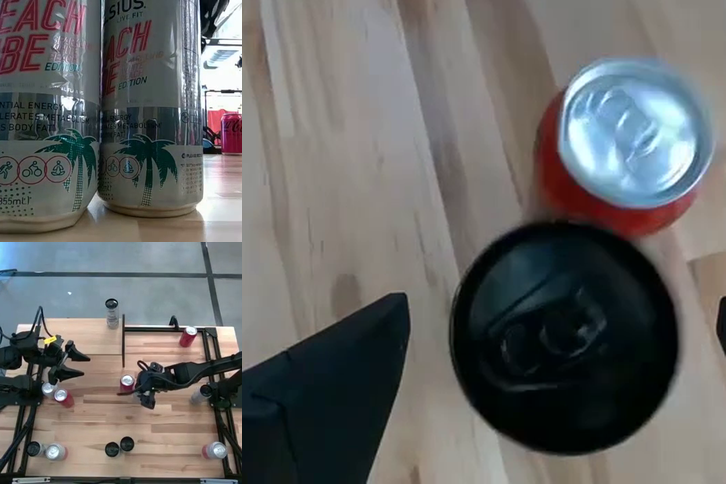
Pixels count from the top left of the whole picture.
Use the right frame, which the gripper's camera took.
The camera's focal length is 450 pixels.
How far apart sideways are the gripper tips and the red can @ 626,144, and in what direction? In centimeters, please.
2.1 centimeters to the right.
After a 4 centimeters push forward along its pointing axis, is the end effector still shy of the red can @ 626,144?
Yes.
